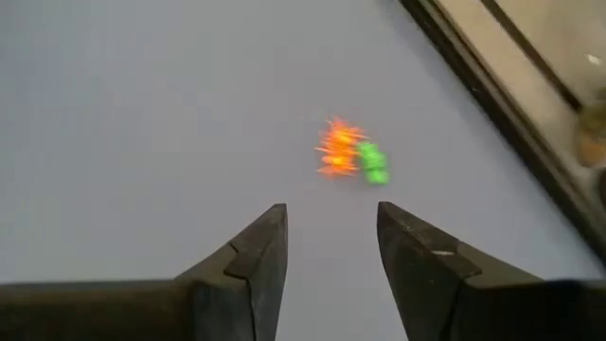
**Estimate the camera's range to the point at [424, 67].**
The depth is 29.4 centimetres.

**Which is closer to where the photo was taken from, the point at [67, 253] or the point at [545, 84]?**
Going with the point at [67, 253].

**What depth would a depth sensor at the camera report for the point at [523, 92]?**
Roughly 29.2 centimetres.

